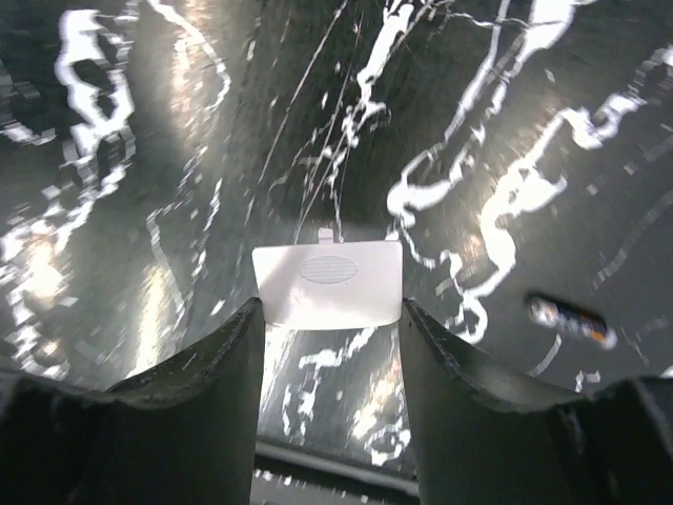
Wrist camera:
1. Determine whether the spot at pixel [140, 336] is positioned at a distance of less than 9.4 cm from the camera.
no
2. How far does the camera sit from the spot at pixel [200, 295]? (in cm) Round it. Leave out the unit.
20
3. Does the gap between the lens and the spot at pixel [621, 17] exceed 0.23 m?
no
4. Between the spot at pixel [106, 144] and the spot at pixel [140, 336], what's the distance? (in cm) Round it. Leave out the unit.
10
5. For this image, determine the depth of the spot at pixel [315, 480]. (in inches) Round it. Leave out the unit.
11
